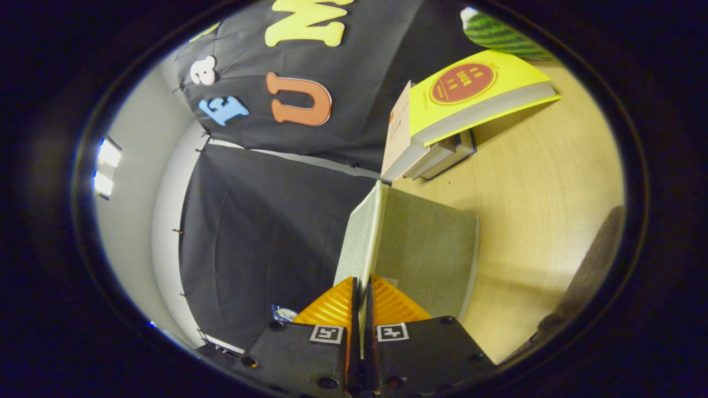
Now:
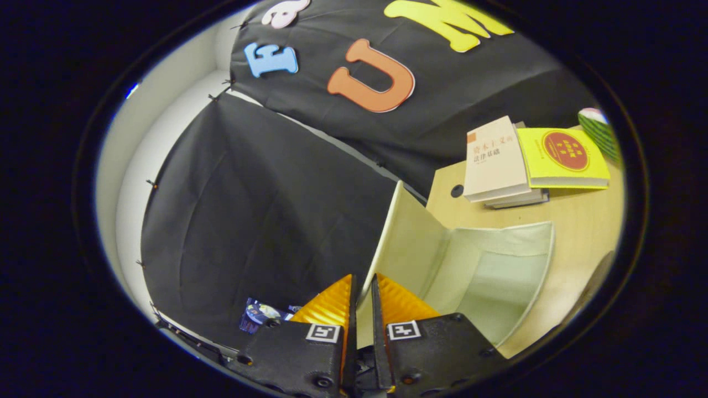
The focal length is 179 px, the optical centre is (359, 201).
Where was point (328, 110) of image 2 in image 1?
[287, 136]
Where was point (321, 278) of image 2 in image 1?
[334, 279]
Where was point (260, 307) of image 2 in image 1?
[279, 311]
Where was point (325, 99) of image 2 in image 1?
[280, 128]
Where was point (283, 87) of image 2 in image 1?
[247, 128]
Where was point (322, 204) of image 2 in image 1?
[313, 214]
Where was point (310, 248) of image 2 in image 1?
[316, 254]
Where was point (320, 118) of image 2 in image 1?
[283, 144]
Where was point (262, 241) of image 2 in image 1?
[275, 256]
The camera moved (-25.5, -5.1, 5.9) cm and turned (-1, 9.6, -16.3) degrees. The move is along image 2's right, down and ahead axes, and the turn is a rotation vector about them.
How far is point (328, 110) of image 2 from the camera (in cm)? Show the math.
In image 1: (287, 136)
Lens distortion: too large to triangulate
Depth ~ 71.1 cm
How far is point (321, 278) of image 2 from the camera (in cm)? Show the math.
In image 1: (334, 279)
Lens distortion: too large to triangulate
Depth ~ 91.7 cm
